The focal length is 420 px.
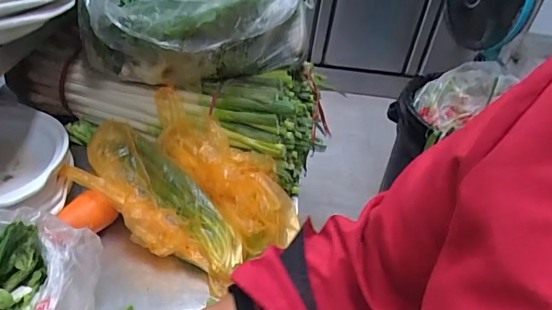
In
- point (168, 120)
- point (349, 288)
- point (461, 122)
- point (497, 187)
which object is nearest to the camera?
point (497, 187)

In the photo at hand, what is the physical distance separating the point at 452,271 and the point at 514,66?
1.955m

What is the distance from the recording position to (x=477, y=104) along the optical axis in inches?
55.30

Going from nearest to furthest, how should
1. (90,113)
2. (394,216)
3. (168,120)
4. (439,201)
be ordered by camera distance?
1. (439,201)
2. (394,216)
3. (168,120)
4. (90,113)

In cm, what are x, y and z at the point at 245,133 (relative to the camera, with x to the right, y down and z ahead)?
(-6.0, -4.1, 81.2)

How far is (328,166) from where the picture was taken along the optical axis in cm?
229.8

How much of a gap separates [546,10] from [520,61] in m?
0.217

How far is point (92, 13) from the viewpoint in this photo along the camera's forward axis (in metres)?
0.719

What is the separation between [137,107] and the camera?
0.875m

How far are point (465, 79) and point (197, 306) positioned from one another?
4.033 feet

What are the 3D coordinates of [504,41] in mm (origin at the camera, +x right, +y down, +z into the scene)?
(902, -457, 1762)

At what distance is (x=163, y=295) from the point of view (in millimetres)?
667

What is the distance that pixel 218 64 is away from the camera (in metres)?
0.783

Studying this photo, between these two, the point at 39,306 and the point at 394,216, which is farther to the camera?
the point at 39,306

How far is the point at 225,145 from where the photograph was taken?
2.563ft

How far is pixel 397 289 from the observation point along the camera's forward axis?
368 millimetres

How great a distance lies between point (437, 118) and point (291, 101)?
649 millimetres

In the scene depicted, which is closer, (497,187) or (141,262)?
(497,187)

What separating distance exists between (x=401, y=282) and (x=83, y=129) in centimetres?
80.3

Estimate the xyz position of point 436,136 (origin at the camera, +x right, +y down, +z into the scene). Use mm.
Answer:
(455, -54, 1257)

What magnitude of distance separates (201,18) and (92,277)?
0.432m

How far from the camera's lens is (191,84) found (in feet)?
2.657

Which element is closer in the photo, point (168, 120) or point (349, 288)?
point (349, 288)
